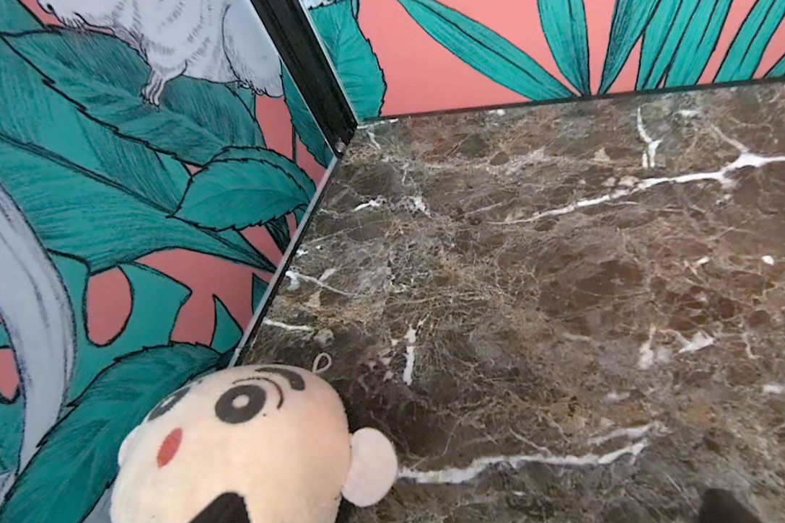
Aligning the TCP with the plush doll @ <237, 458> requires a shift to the left.
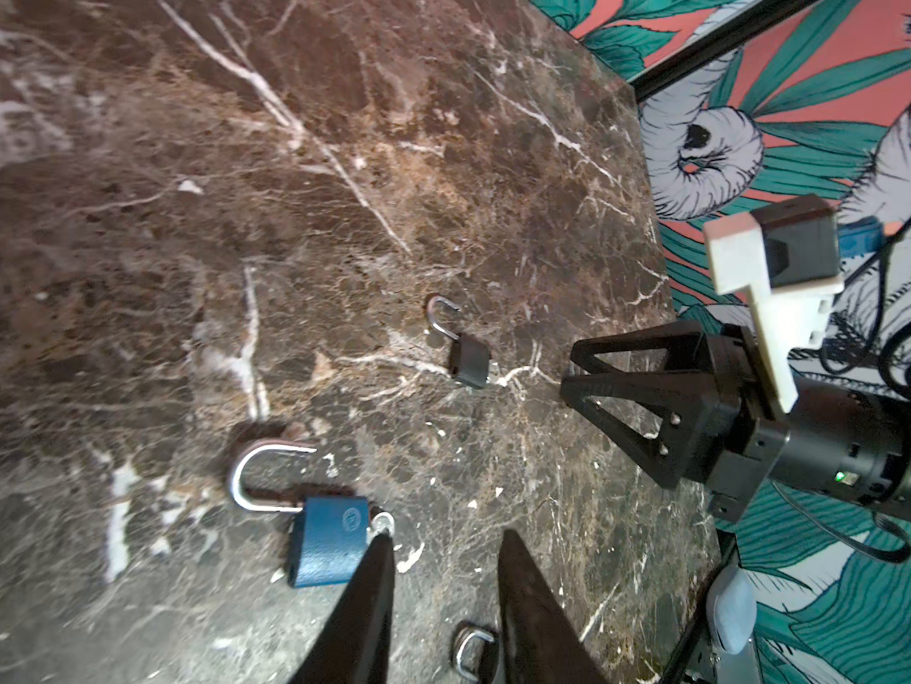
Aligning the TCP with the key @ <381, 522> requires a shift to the left.
